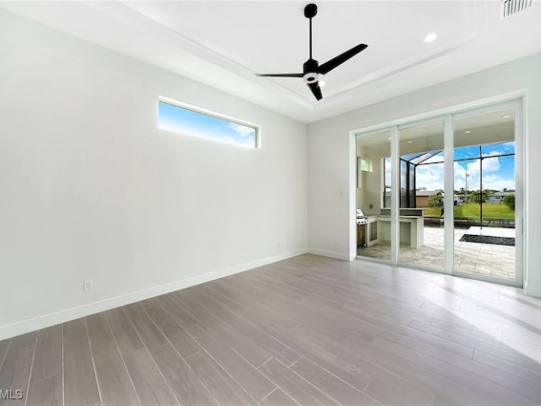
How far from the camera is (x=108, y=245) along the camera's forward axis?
266 centimetres

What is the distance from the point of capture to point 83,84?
2513 mm

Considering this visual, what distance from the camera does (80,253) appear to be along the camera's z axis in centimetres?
247

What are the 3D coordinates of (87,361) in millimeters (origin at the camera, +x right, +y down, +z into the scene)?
(-1479, 1276, 1778)

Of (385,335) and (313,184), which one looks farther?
(313,184)

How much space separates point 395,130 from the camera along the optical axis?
4545 millimetres

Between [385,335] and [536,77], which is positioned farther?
[536,77]

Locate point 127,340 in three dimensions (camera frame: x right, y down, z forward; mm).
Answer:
(-1335, 1279, 2068)

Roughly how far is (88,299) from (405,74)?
17.2ft

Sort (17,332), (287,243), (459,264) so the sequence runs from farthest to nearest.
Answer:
(287,243) → (459,264) → (17,332)

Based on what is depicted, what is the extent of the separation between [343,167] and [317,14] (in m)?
3.04

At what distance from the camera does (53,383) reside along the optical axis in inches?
61.2

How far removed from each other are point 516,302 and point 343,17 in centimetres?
395

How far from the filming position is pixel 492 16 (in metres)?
2.51

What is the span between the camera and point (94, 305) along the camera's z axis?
2551mm

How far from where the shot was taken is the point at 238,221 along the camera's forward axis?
4.13m

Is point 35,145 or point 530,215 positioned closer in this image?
point 35,145

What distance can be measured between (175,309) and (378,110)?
4.77 meters

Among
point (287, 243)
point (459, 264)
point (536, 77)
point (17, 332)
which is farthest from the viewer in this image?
point (287, 243)

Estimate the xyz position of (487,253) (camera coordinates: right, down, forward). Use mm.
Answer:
(3532, 828, 3859)

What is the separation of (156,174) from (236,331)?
2.24m

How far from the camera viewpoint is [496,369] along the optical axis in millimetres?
1769

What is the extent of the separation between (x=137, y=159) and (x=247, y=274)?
2.50 m
